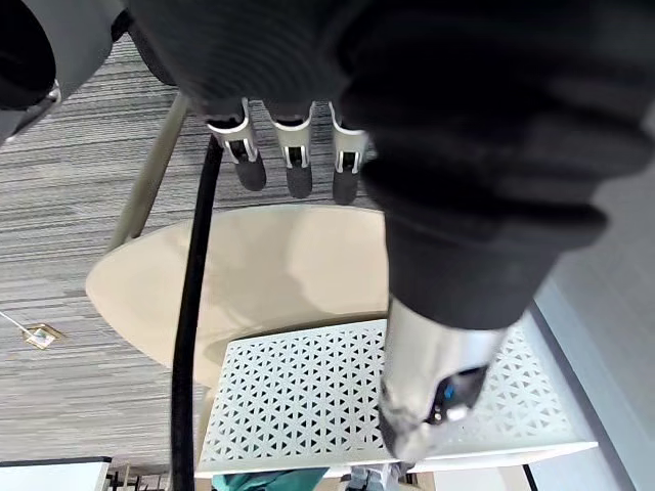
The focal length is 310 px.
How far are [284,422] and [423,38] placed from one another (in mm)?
311

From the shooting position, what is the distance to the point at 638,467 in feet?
1.146

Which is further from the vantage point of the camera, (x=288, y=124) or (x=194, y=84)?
(x=288, y=124)

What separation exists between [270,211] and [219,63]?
159mm

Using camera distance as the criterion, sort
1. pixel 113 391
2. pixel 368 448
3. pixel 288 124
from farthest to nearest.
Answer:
pixel 113 391, pixel 368 448, pixel 288 124

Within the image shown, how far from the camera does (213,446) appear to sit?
28.7 centimetres

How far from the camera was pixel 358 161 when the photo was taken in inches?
5.45

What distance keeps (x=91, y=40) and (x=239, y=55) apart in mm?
339

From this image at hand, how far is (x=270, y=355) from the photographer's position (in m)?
0.324

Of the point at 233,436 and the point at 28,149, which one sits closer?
the point at 233,436

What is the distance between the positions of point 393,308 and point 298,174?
104mm

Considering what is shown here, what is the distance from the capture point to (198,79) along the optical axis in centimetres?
6.6

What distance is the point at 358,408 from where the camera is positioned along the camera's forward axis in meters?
0.283

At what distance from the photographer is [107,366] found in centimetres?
119.8

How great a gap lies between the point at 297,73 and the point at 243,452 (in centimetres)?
31.5

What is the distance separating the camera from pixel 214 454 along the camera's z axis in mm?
282

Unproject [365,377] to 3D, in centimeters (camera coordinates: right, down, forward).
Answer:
(2.8, 11.8, 29.5)

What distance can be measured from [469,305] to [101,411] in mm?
2041

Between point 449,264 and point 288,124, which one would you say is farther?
point 288,124

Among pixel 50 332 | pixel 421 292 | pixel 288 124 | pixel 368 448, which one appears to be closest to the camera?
pixel 421 292

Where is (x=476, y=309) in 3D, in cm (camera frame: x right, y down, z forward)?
(2.8, 1.1, 6.2)

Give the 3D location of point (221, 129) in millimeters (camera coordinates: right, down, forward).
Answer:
(-43, -47, 116)

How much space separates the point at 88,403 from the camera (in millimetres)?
1446
